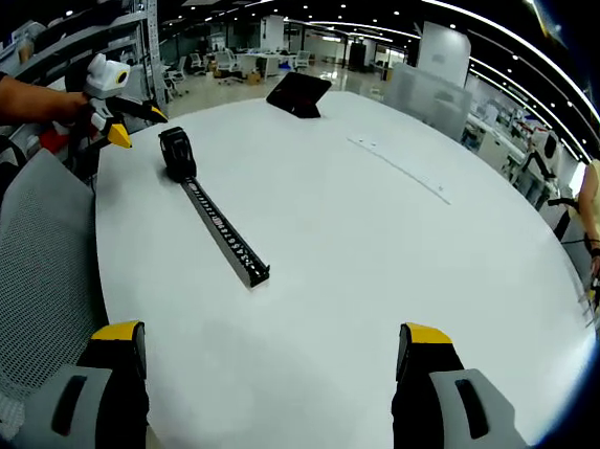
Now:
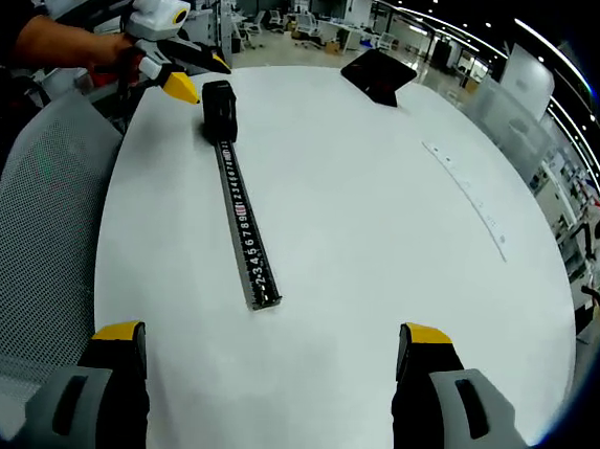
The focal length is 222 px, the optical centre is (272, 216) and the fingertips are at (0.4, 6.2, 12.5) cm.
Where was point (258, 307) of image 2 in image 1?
[254, 283]
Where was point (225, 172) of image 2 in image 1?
[196, 198]
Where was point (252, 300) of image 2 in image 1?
[249, 281]
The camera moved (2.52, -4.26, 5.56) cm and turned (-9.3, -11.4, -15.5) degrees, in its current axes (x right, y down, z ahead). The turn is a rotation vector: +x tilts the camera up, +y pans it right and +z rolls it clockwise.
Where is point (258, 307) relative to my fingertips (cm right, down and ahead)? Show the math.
Match in image 1: (254, 283)
Lens distortion: small
With the camera's turn undone = (254, 283) rotated by (9.3, 11.4, 15.5) degrees = (286, 244)
Shift in y = 244 - 307 = -63 px
Pixels from centre = 244 - 216 = 28 px
Depth = (focal length × move down - pixels from centre × move ahead) / shift = (222 × (-4.26) - 28 × 5.56) / (-63) = (-945.72 - 155.68) / (-63) = -1101.4 / (-63) = 17.5 cm
Right of the camera ≈ -1.2 cm
Down from the camera ≈ 7.6 cm
From the fingertips = (right, down, depth) - fingertips = (-1.2, 7.6, 17.5) - (0.4, 6.2, 12.5) = (-1.6, 1.4, 5.0) cm
Would closing now pinch that exact spot? no
